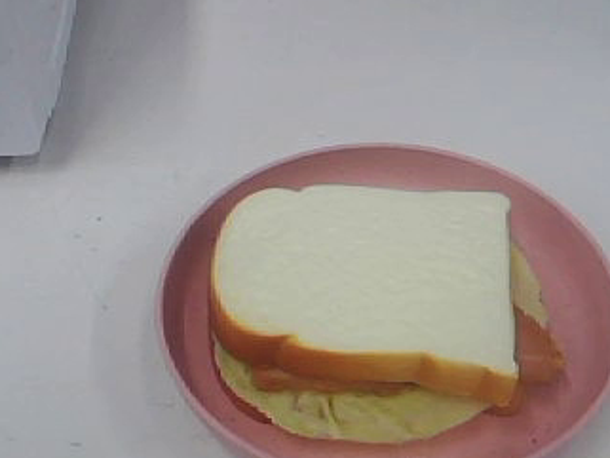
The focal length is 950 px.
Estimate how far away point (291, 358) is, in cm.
39.5
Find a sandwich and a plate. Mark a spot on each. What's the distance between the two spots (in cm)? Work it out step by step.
Sandwich: at (379, 314), depth: about 39.6 cm
Plate: at (489, 451), depth: about 40.7 cm
Difference in the image plane: about 7.6 cm
Depth difference = 40.7 - 39.6 = 1.1 cm
Straight-line distance = sqrt(difference in the image plane^2 + depth difference^2) = sqrt(7.6^2 + 1.1^2) = 7.7 cm
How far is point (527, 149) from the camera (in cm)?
54.5
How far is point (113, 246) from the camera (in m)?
0.502
